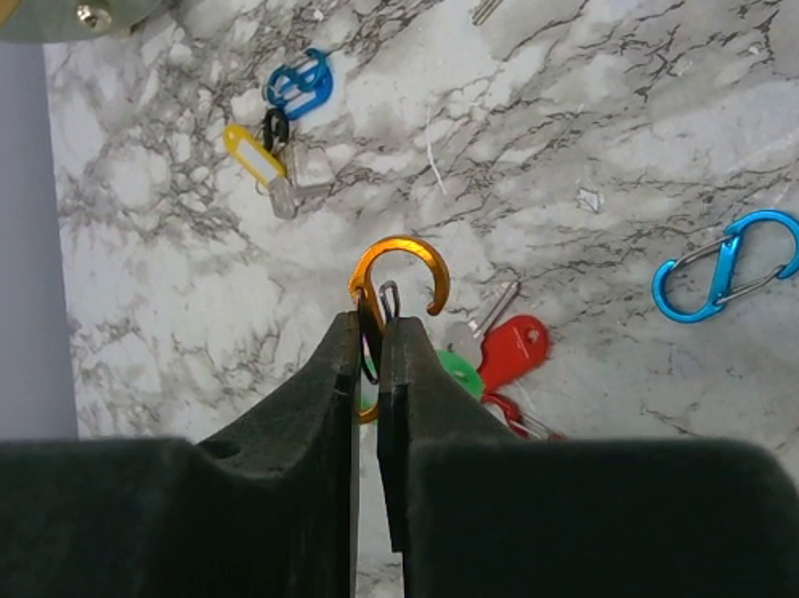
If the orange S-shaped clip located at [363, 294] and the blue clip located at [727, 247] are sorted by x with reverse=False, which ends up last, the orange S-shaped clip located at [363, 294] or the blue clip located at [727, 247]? The blue clip
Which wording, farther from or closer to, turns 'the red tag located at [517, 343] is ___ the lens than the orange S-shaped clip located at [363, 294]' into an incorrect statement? Closer to
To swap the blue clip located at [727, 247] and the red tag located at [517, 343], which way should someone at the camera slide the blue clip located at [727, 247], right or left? Left
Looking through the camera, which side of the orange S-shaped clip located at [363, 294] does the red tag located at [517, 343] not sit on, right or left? Left
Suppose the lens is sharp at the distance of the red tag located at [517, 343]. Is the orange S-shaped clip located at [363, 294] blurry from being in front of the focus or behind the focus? In front of the focus
